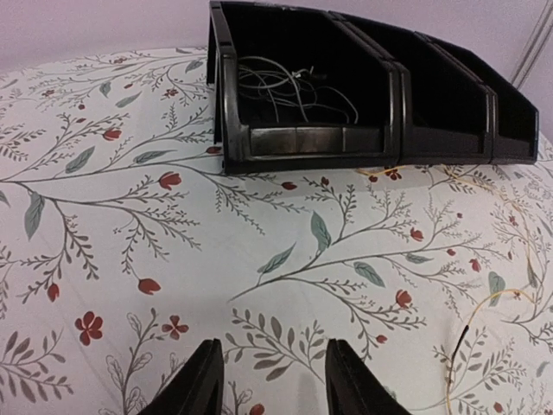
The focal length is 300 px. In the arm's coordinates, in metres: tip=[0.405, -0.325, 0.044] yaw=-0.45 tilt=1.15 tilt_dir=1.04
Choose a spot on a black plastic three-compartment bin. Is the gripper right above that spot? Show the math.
Black plastic three-compartment bin: at (433, 105)
Spot straight below the gripper: (259, 367)
Gap right in the image ≈ 0.177 m
Gap up in the image ≈ 0.238 m
Image right, in the arm's axes = (cos(yaw), sin(yaw)) = (cos(-0.45), sin(-0.45)) = (0.900, -0.435)
Image up, in the arm's axes = (-sin(yaw), cos(yaw)) = (0.435, 0.900)
Move = gap right × image right + gap up × image up = 0.177 × (0.900, -0.435) + 0.238 × (0.435, 0.900) = (0.263, 0.137) m
New position = tip + move = (0.405, -0.325) + (0.263, 0.137) = (0.668, -0.188) m
Distance to move = √(0.263² + 0.137²) = 0.297 m
Lined up (within 0.02 m)? 0.297 ≥ 0.02, so no
